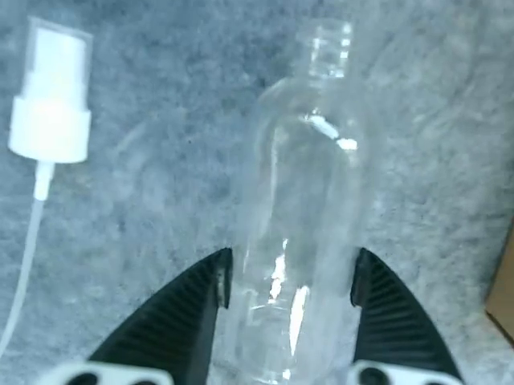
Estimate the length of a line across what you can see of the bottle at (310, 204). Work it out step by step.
Actual size ≈ 4.6 cm
Endpoints: (246, 195), (362, 213)
Apparent size = √((362 - 246)² + (213 - 195)²) = 117 px
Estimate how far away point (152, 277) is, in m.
0.153
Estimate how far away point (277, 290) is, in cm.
14.3
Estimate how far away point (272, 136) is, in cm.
13.0
